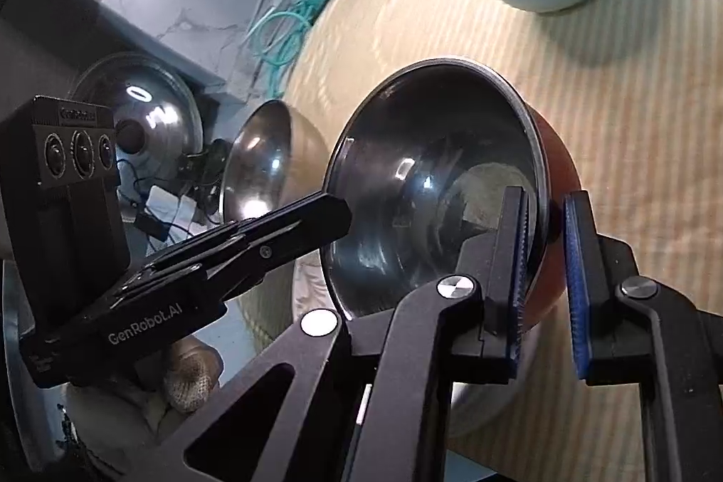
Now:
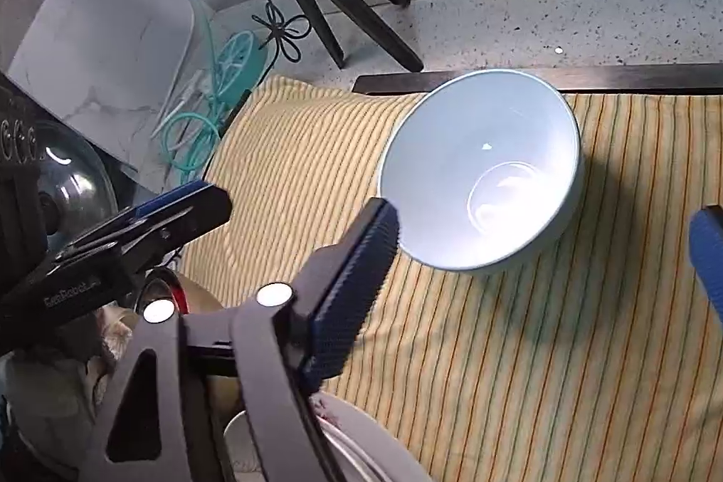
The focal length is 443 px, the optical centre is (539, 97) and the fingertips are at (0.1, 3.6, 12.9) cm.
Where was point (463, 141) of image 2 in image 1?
out of view
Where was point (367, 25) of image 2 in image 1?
out of view
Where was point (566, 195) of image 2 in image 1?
out of view
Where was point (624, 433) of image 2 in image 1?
[668, 127]
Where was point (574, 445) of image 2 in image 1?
[629, 143]
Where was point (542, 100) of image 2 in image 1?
out of view
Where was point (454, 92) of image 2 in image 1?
out of view
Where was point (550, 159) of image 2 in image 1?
out of view
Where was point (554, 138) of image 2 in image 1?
out of view
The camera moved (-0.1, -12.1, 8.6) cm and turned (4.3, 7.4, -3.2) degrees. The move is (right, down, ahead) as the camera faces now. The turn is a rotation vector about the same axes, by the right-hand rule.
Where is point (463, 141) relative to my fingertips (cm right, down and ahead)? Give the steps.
In image 1: out of view, so can't triangulate
Depth by eye ≈ 23.5 cm
Right of the camera = (x − centre x) × depth / focal length = (463 − 539) × 23.5 / 443 = -4.0 cm
Down from the camera = (y − centre y) × depth / focal length = (141 − 97) × 23.5 / 443 = 2.3 cm
Offset = (right, down, depth) − fingertips = (-4.0, 2.3, 23.5) − (0.1, 3.6, 12.9) = (-4.1, -1.3, 10.6) cm
Between the fingers? no
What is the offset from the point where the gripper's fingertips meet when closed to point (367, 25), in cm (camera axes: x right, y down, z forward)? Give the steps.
In image 1: out of view, so can't triangulate
Depth by eye ≈ 33.6 cm
Right of the camera ≈ -13.9 cm
Down from the camera ≈ -5.9 cm
Offset = (right, down, depth) − fingertips = (-13.9, -5.9, 33.6) − (0.1, 3.6, 12.9) = (-14.0, -9.5, 20.7) cm
Between the fingers? no
